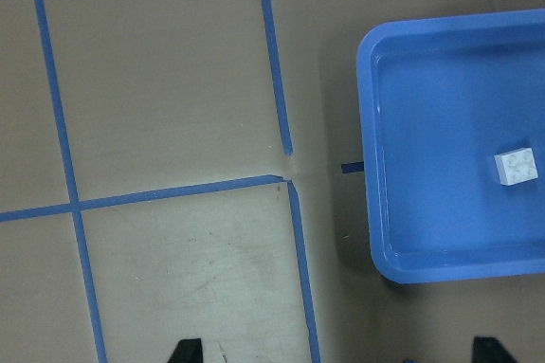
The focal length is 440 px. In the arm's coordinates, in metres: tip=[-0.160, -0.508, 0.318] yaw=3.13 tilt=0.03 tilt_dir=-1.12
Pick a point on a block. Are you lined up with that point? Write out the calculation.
Block: at (517, 168)
Spot straight below the gripper: (321, 214)
Offset right in the picture ≈ 0.203 m
Offset up in the picture ≈ 0.049 m
Picture right, in the arm's axes = (cos(yaw), sin(yaw)) = (cos(3.13), sin(3.13)) = (-1.000, 0.012)
Picture up, in the arm's axes = (-sin(yaw), cos(yaw)) = (-0.012, -1.000)
Move = offset right × picture right + offset up × picture up = 0.203 × (-1.000, 0.012) + 0.049 × (-0.012, -1.000) = (-0.204, -0.047) m
Goal = tip + move = (-0.160, -0.508) + (-0.204, -0.047) = (-0.364, -0.555) m
Distance to move = √((-0.204)² + (-0.047)²) = 0.209 m
Lined up (within 0.02 m)? 0.209 ≥ 0.02, so no
